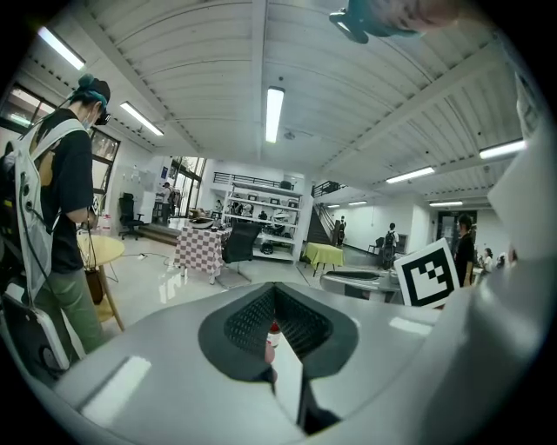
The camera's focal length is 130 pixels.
Prompt: The spot at pixel (153, 253) vs the spot at pixel (289, 102), which is nearer the lens?
Response: the spot at pixel (289, 102)

Prompt: The spot at pixel (174, 160) vs the spot at pixel (236, 239), which is nearer the lens?
Response: the spot at pixel (236, 239)

Prompt: The spot at pixel (345, 115) vs the spot at pixel (362, 289), which is nearer the lens?
Response: the spot at pixel (362, 289)

Prompt: Between the spot at pixel (289, 102) and the spot at pixel (345, 115), how far is it?
Response: 0.92 m

Prompt: Along the viewing direction, how far away is the spot at pixel (234, 122)?
Response: 2.33 m

